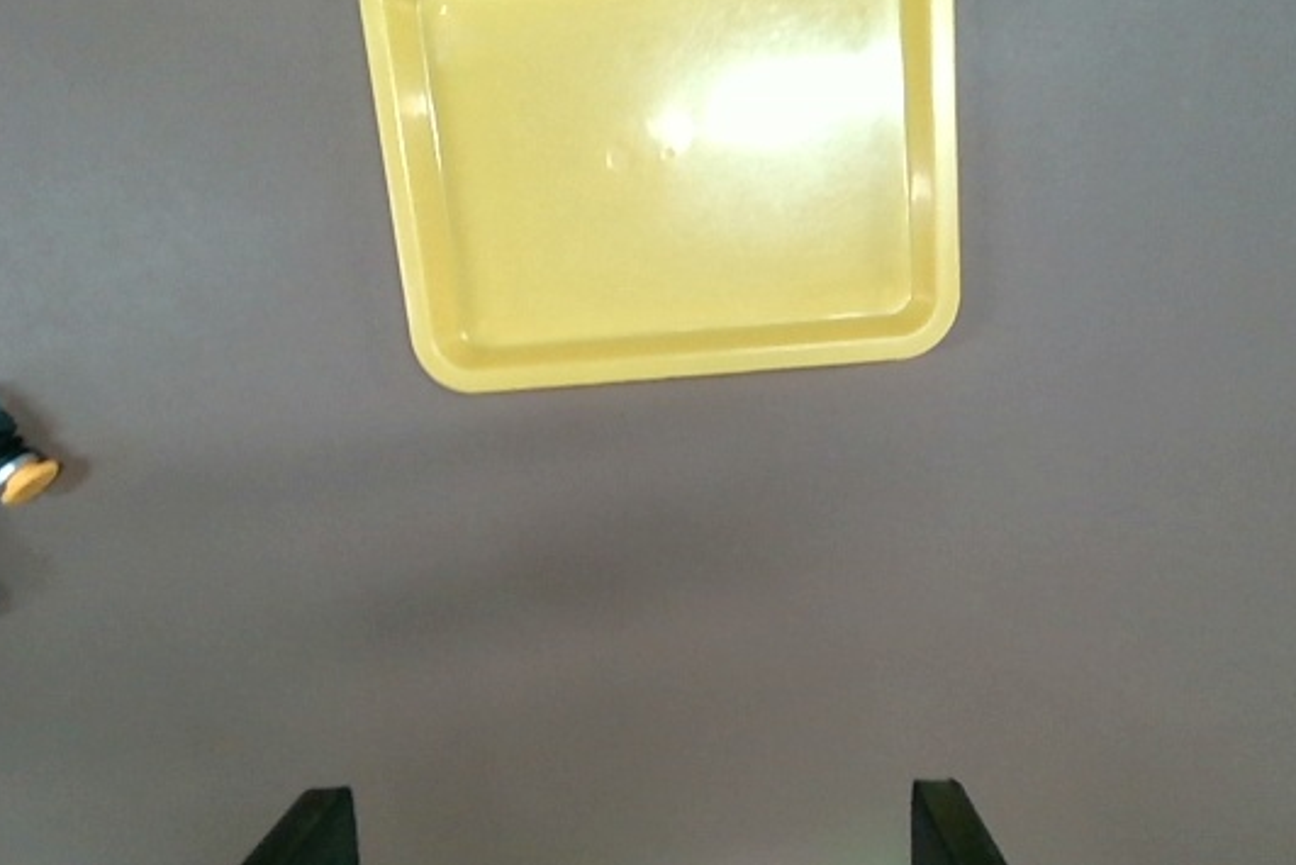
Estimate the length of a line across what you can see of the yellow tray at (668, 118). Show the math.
Actual size ≈ 33.0 cm
Opposite edges: (386, 165), (954, 110)
Size in pixels = sqrt((954 - 386)^2 + (165 - 110)^2) = 571 px
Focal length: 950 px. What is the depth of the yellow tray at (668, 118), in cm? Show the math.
Distance from the camera = focal length * actual size / size in pixels = 950 * 33.0 / 571 = 54.9 cm
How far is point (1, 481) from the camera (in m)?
0.607
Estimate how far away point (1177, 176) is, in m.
0.553
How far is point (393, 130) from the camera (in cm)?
55.1
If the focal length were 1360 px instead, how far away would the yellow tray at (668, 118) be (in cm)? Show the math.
Distance from the camera = focal length * actual size / size in pixels = 1360 * 33.0 / 571 = 78.6 cm
